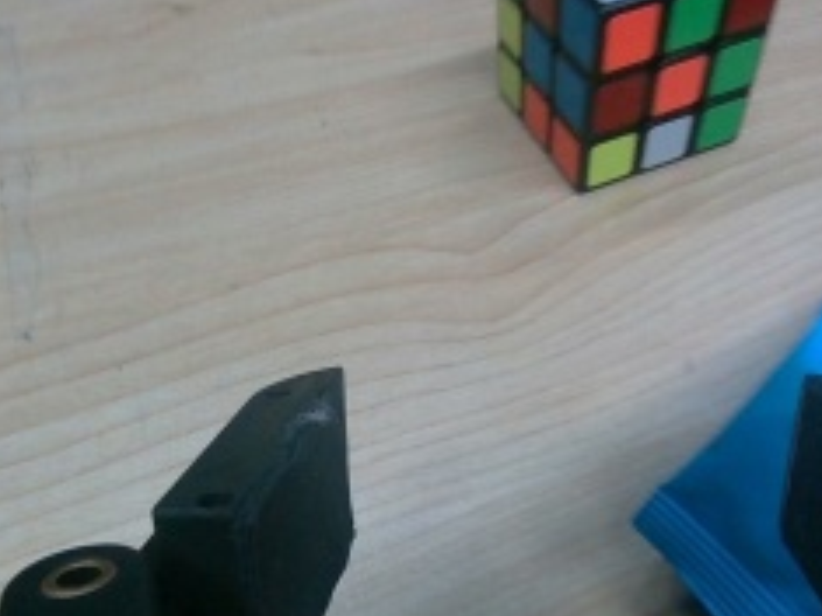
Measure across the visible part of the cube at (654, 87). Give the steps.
True size ≈ 7.3 cm
Endpoints: (501, 87), (750, 87)
Size in the image = 750 - 501 = 249 px
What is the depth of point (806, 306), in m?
0.199
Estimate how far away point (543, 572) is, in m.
0.161
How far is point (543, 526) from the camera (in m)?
0.167
